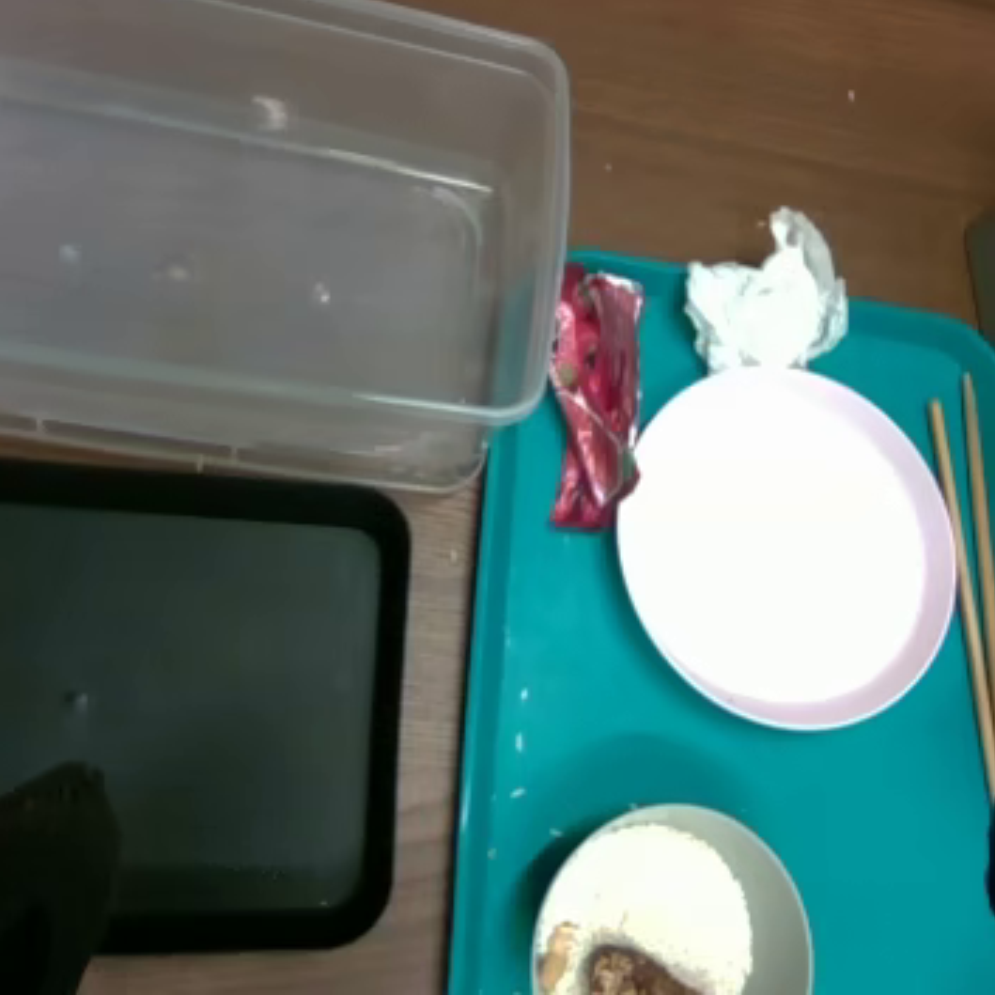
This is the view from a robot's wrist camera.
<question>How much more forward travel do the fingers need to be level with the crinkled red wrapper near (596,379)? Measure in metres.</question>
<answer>0.369</answer>
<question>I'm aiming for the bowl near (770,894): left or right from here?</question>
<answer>right</answer>
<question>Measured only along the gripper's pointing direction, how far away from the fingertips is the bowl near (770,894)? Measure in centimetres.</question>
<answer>21.1</answer>
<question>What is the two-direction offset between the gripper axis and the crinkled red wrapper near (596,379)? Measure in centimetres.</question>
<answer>right by 1.9, down by 8.1</answer>
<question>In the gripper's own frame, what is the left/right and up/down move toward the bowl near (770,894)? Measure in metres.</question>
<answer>right by 0.094, down by 0.264</answer>
